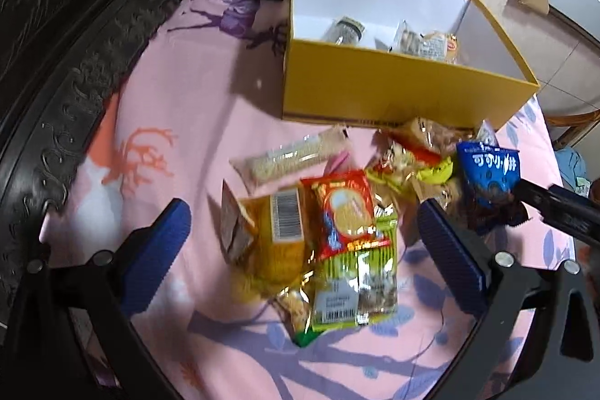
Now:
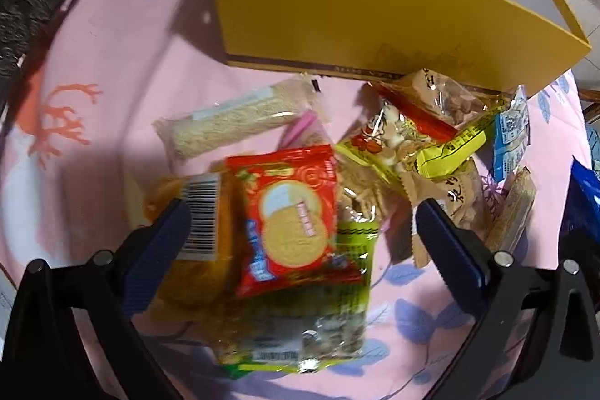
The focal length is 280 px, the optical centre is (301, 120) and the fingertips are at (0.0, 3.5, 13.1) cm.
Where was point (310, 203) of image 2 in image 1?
[358, 200]
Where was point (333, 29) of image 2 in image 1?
[359, 96]
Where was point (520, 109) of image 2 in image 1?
[486, 139]
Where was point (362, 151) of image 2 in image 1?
[380, 174]
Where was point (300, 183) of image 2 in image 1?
[350, 189]
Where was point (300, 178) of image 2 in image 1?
[350, 187]
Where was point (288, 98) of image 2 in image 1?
[330, 142]
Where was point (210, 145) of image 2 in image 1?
[280, 173]
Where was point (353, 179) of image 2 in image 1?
[377, 190]
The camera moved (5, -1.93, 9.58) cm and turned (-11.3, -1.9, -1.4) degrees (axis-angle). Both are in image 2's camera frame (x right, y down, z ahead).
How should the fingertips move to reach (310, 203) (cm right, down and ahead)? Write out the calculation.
Same point in image 1: (358, 200)
Lens distortion: small
With the camera's turn undone = (358, 200) rotated by (11.3, 1.9, 1.4) degrees = (364, 145)
Disparity in y = 145 - 203 = -58 px
Pixels from centre = 145 - 120 = 25 px
Depth = (focal length * move down - pixels from centre * move ahead) / disparity = (280 * (-1.93) - 25 * 9.58) / (-58) = (-540.4 - 239.5) / (-58) = -779.9 / (-58) = 13.4 cm
Right of the camera = (x - centre x) * depth / focal length = (310 - 301) * 13.4 / 280 = 0.4 cm
Down from the camera = (y - centre y) * depth / focal length = (203 - 120) * 13.4 / 280 = 4.0 cm
From the fingertips = (right, down, depth) - fingertips = (0.4, 4.0, 13.4) - (0.0, 3.5, 13.1) = (0.4, 0.5, 0.3) cm
If I closed now, would that point be between the fingertips? yes
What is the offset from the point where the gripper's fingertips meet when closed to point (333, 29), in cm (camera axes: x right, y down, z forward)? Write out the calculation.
Same point in image 1: (359, 96)
Lens distortion: small
With the camera's turn undone = (359, 96) rotated by (11.3, 1.9, 1.4) degrees = (372, 40)
Disparity in x = 372 - 333 = 39 px
Pixels from centre = 372 - 301 = 71 px
Depth = (focal length * move right - pixels from centre * move ahead) / disparity = (280 * 5 - 71 * 9.58) / 39 = (1400 - 680.18) / 39 = 719.82 / 39 = 18.5 cm
Right of the camera ≈ 2.2 cm
Down from the camera ≈ -6.3 cm
From the fingertips = (right, down, depth) - fingertips = (2.2, -6.3, 18.5) - (0.0, 3.5, 13.1) = (2.2, -9.8, 5.4) cm
If I closed now, would that point be between the fingertips? no
